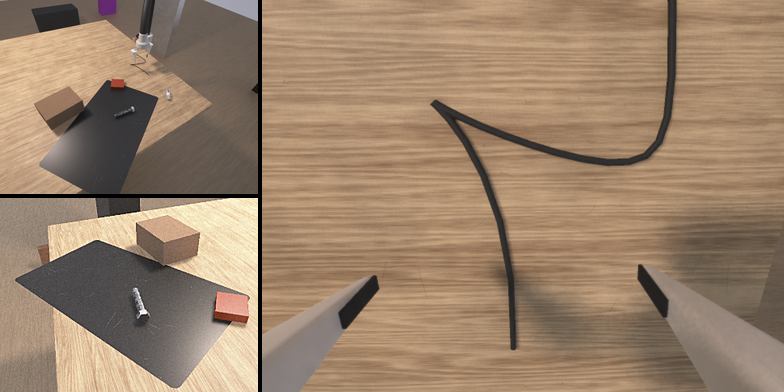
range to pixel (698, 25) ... 5.4 in
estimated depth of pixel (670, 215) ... 6.6 in
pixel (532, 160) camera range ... 6.1 in
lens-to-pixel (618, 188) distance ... 6.3 in
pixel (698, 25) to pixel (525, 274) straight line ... 6.0 in
